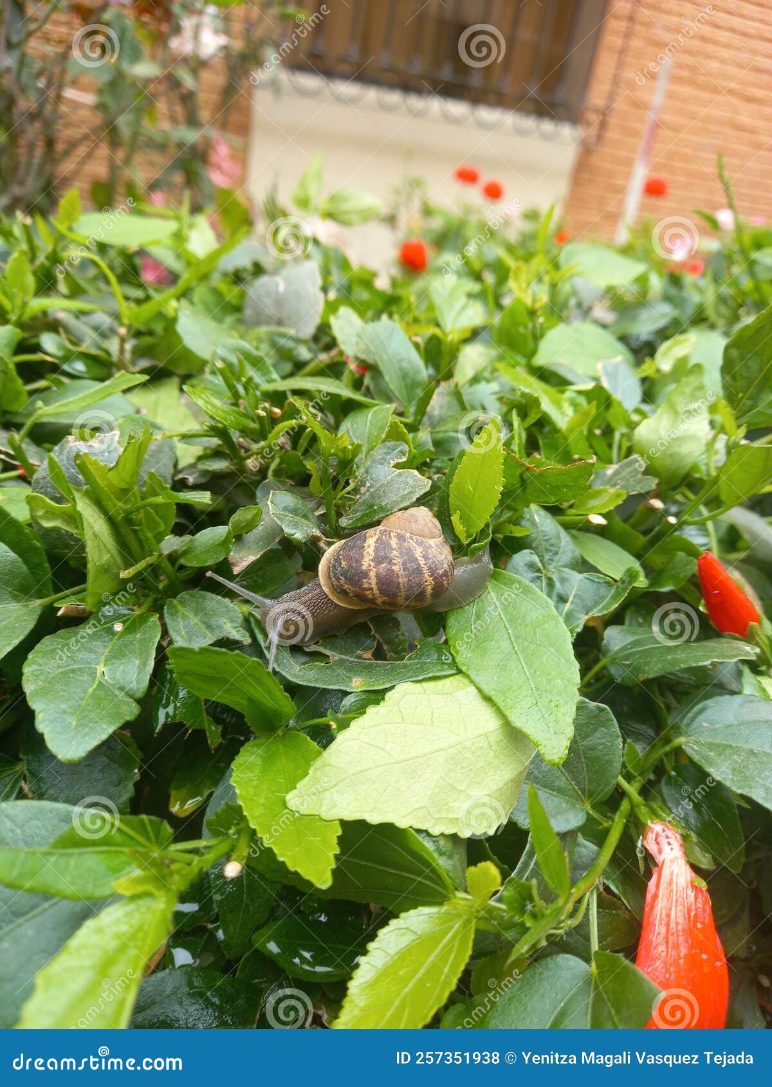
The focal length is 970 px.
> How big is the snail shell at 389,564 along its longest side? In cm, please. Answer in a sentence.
That's around 3.0 centimetres.
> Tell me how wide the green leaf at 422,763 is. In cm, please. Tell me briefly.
3.2 centimetres wide.
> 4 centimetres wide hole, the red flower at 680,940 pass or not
Yes.
